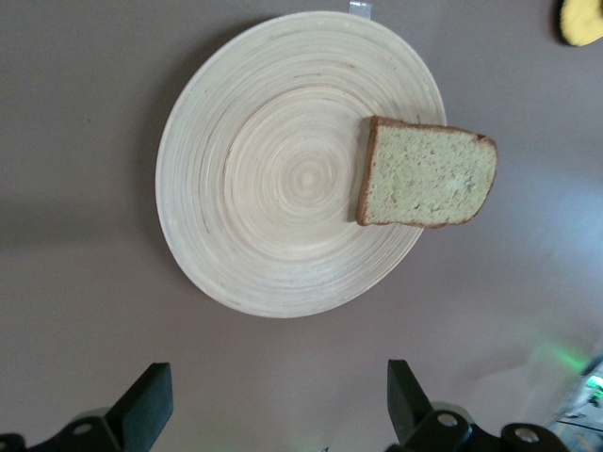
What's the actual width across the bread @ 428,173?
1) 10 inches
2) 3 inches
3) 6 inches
3
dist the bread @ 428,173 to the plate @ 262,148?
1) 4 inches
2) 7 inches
2
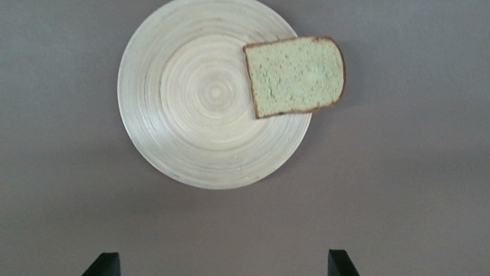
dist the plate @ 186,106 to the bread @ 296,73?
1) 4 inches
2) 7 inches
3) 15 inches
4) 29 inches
2
